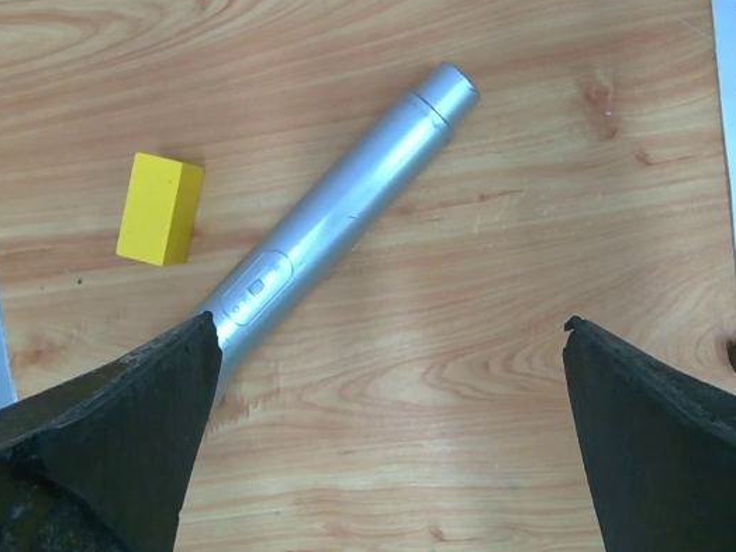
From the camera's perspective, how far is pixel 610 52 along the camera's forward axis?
0.899 ft

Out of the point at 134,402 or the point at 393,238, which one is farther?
the point at 393,238

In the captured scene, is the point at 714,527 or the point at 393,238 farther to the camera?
the point at 393,238

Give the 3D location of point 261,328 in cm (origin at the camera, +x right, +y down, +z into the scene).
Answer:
(-4.8, 2.4, 27.7)

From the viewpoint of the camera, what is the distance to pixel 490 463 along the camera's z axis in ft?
0.97

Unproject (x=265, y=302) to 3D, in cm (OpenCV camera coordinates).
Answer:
(-4.5, 1.1, 27.1)

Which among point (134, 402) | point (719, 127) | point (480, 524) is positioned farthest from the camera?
point (480, 524)

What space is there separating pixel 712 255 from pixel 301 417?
212 mm

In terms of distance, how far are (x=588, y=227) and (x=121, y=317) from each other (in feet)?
0.79

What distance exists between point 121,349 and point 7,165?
0.12 meters

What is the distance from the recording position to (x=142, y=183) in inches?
11.34

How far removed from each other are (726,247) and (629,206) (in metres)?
0.05

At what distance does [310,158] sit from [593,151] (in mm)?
135

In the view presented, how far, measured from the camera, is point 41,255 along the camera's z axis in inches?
12.89

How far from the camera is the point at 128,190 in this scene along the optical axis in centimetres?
29.0

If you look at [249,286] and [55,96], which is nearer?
[249,286]

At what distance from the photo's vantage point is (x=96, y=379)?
0.10m

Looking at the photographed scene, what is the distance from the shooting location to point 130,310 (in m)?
0.32

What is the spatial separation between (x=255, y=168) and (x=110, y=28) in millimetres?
105

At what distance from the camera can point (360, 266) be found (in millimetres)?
300

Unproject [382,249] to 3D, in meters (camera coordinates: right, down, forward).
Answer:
(0.007, -0.013, 0.298)

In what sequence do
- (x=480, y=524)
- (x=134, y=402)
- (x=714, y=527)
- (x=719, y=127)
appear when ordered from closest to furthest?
(x=714, y=527) < (x=134, y=402) < (x=719, y=127) < (x=480, y=524)

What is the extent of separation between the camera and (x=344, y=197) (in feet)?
0.88
